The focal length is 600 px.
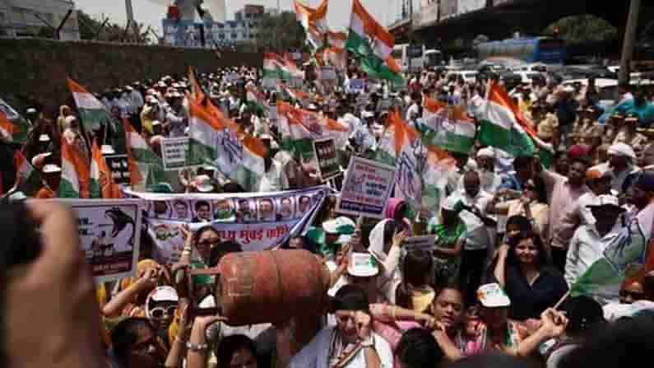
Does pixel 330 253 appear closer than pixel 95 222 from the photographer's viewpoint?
No

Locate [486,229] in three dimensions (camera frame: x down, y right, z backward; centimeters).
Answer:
(36, 127, -479)

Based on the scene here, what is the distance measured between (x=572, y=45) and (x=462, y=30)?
3540 cm

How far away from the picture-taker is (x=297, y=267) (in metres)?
2.48

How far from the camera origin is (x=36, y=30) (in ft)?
80.9

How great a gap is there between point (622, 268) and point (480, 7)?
162ft

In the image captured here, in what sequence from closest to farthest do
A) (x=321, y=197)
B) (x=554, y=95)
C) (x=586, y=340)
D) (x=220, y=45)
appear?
(x=586, y=340), (x=321, y=197), (x=554, y=95), (x=220, y=45)

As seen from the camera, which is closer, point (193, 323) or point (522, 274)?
point (193, 323)

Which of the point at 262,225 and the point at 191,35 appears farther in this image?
the point at 191,35

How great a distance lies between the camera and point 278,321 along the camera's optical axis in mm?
2504

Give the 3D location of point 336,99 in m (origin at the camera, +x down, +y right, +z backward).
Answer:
(-1.90, 0.22, -13.49)

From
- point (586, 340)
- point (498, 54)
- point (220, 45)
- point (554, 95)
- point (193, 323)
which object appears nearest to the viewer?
point (586, 340)

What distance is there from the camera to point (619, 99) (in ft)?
39.9

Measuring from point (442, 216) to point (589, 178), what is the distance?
47.5 inches

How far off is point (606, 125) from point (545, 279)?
20.8 ft

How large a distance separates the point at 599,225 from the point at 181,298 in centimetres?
273

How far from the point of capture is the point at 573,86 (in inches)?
627

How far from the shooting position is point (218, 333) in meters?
3.09

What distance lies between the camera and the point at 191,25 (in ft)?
157

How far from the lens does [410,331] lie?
2.85m

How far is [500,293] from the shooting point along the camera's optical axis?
3.14 m

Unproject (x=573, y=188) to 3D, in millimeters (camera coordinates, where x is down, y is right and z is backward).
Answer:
(40, 1998, -4859)

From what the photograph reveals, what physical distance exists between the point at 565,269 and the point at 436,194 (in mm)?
1651
